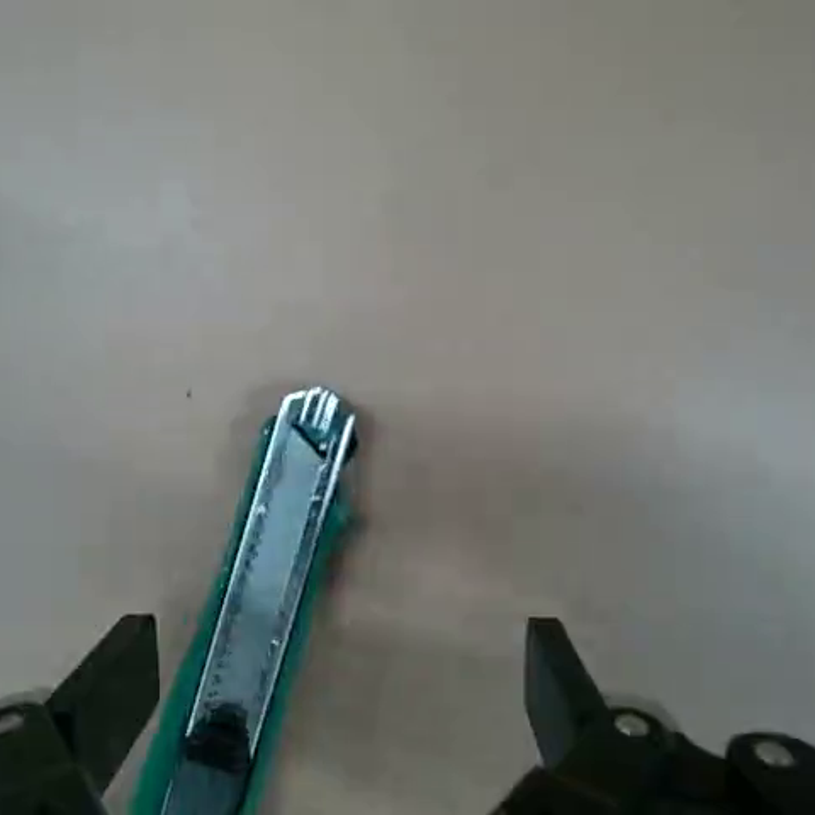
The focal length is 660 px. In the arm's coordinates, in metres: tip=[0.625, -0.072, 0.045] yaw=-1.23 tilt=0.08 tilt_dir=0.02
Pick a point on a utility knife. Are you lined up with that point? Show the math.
Utility knife: pixel (269, 586)
Where the gripper would land: (351, 579)
Gap right in the image ≈ -0.022 m
Gap up in the image ≈ 0.003 m
Image right, in the arm's axes = (cos(yaw), sin(yaw)) = (cos(-1.23), sin(-1.23)) = (0.334, -0.942)
Image up, in the arm's axes = (-sin(yaw), cos(yaw)) = (0.942, 0.334)
Move = gap right * image right + gap up * image up = -0.022 * (0.334, -0.942) + 0.003 * (0.942, 0.334) = (-0.005, 0.022) m
Target = tip + move = (0.625, -0.072) + (-0.005, 0.022) = (0.620, -0.050) m
Distance to move = sqrt((-0.005)^2 + 0.022^2) = 0.023 m
Lined up (within 0.02 m)? 0.023 >= 0.02, so no
